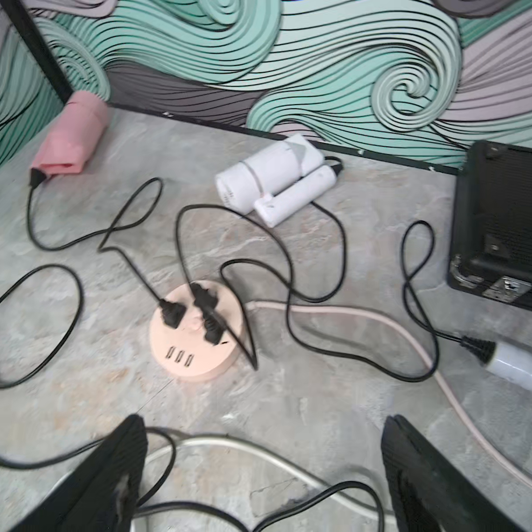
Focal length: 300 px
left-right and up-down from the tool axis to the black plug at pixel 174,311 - Left by 97 millimeters / down by 107 millimeters.
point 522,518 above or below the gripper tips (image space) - Below.
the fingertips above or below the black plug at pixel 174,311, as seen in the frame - Below.
